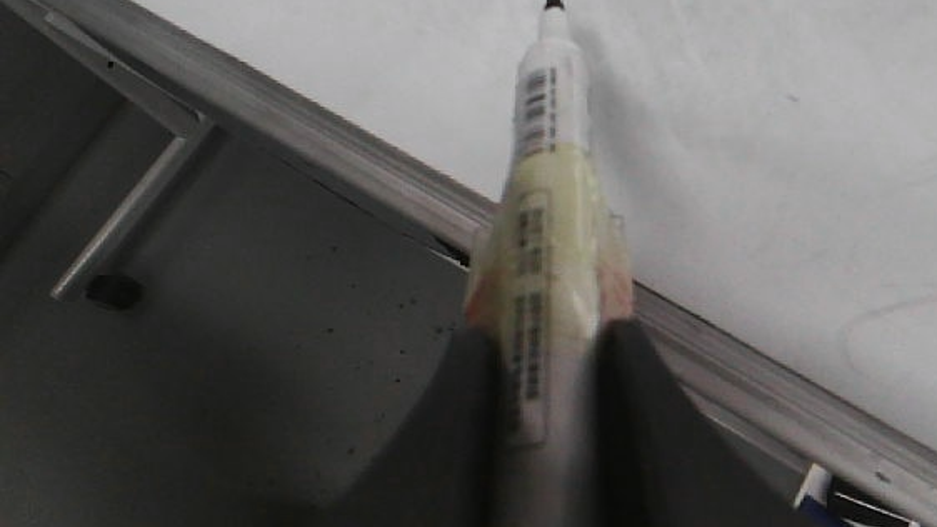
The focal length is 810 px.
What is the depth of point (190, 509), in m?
1.052
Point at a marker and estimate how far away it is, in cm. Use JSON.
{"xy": [551, 266], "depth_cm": 11.6}
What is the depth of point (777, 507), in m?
0.073
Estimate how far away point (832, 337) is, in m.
0.203
